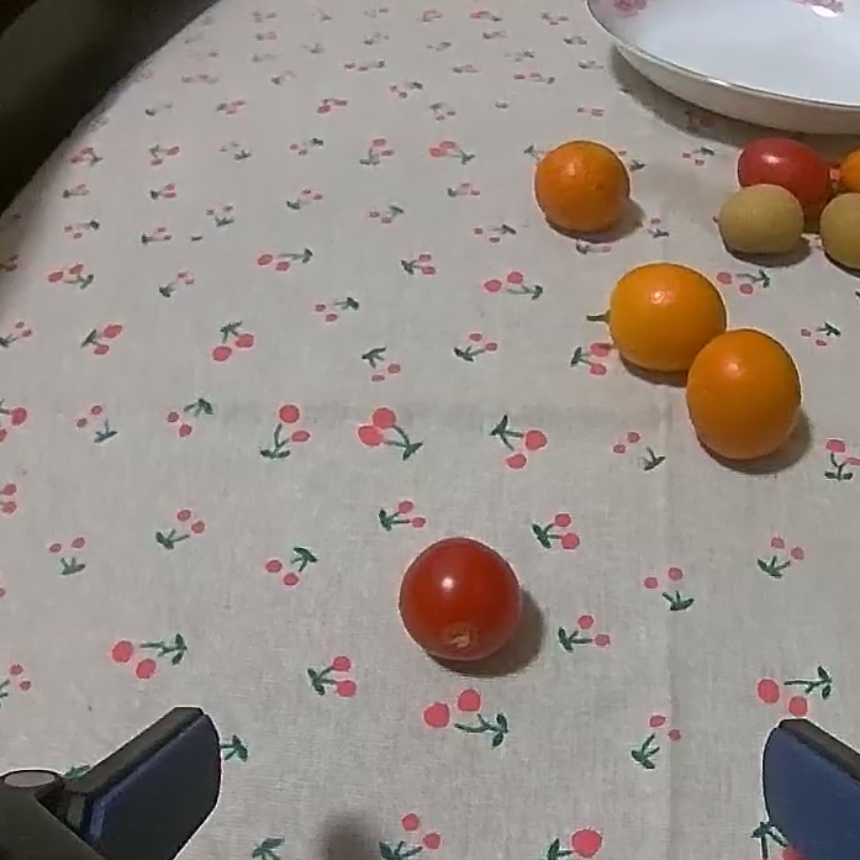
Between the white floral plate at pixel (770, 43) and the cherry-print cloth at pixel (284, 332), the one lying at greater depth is the white floral plate.
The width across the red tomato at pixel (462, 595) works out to 2.9 cm.
